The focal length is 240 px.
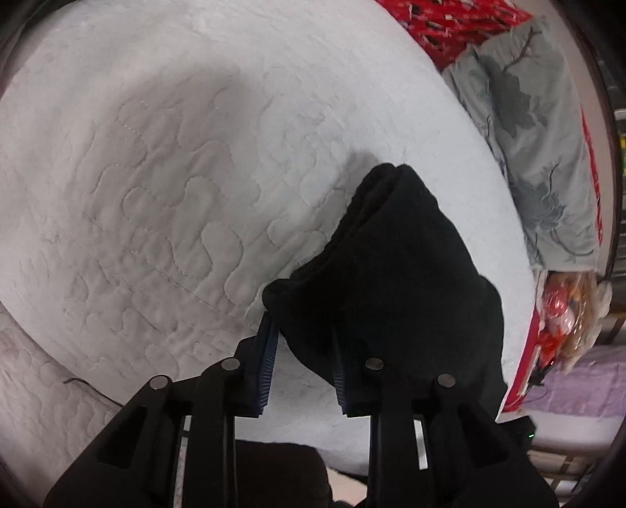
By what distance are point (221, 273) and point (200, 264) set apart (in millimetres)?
11

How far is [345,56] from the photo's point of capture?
0.145 meters

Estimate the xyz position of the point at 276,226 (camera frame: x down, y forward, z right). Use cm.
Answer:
(-1.4, 11.5, -1.2)

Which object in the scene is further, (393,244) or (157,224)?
(393,244)

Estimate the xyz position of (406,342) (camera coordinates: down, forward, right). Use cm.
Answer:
(5.5, 13.6, 6.6)

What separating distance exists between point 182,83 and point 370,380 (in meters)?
0.154

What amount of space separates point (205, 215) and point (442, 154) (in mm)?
225

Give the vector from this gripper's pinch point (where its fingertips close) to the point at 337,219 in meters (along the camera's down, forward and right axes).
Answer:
(-0.055, 0.000, 0.020)

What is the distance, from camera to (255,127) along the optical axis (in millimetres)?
108

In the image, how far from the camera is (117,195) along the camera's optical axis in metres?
0.082

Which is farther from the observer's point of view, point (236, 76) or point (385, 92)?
point (385, 92)

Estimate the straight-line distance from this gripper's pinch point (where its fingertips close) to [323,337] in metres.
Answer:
0.026

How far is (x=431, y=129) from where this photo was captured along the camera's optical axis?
19.4 cm

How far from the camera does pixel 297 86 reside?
0.394ft

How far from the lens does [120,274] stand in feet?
0.288

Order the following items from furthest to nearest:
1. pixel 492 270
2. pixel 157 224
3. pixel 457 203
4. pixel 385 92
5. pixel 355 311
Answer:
pixel 492 270, pixel 457 203, pixel 385 92, pixel 355 311, pixel 157 224

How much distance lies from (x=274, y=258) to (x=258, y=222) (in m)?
0.019

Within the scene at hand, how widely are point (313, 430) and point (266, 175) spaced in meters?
0.176

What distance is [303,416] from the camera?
0.461ft

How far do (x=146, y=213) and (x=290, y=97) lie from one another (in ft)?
0.327

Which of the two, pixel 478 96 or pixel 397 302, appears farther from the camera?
pixel 478 96

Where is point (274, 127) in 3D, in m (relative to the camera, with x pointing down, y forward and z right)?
(-0.067, 0.112, -0.014)

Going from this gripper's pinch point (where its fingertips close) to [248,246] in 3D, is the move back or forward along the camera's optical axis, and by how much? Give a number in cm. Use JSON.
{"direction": "back", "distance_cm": 2.0}

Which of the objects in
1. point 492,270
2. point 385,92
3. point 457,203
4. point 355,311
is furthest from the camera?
point 492,270

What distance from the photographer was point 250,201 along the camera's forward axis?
0.109 m

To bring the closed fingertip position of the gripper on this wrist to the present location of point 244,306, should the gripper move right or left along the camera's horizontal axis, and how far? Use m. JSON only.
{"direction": "left", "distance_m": 0.027}

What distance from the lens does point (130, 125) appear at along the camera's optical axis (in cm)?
8.0
